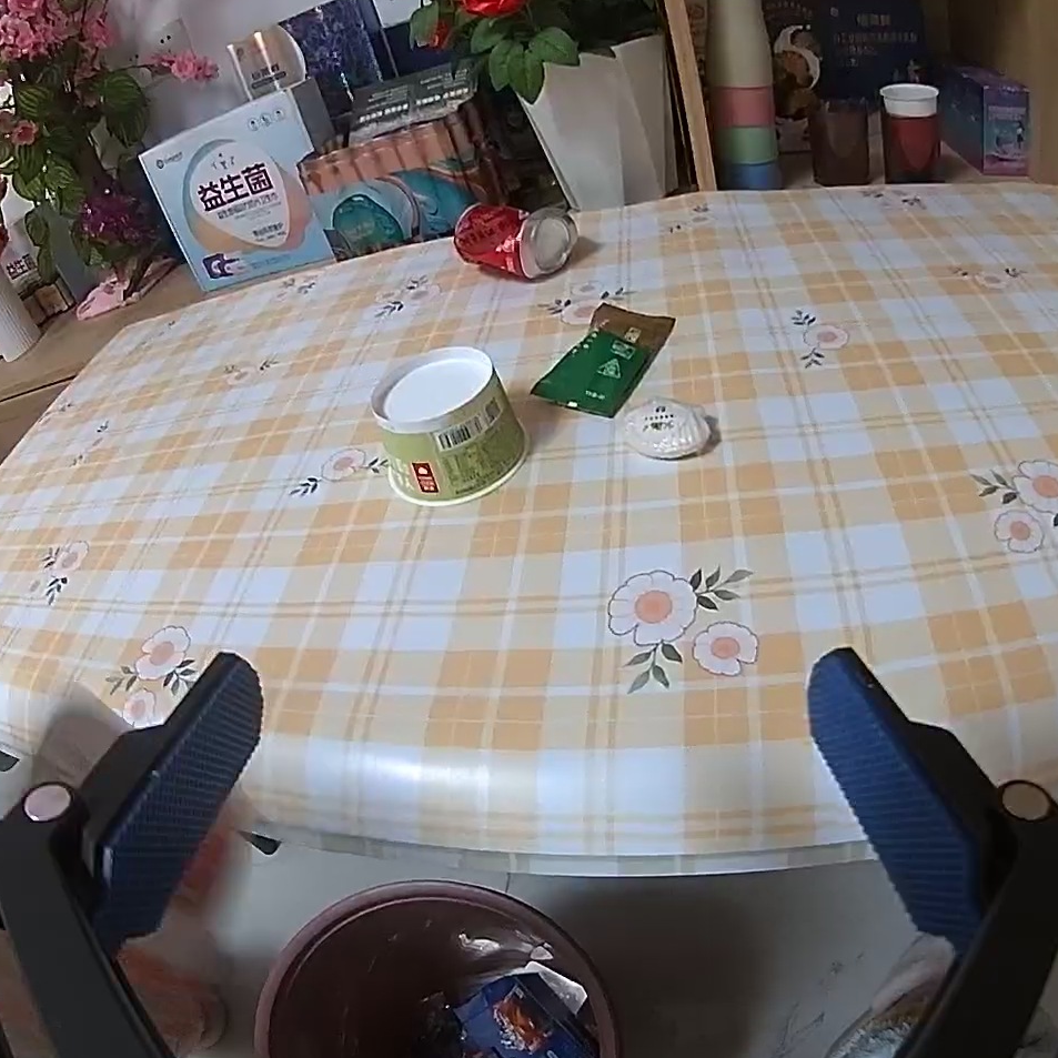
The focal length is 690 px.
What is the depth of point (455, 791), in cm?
25.2
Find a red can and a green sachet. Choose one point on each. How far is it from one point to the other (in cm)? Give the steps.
Red can: at (495, 237), depth ≈ 57.2 cm
Green sachet: at (601, 371), depth ≈ 41.8 cm
Difference in the image plane ≈ 16.1 cm
Depth difference = 57.2 - 41.8 = 15.4 cm
Straight-line distance = √(difference in the image plane² + depth difference²) = √(16.1² + 15.4²) = 22.3 cm
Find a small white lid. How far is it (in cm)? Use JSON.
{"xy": [909, 101], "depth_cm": 55.7}
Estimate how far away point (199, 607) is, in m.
0.36
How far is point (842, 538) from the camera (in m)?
0.29
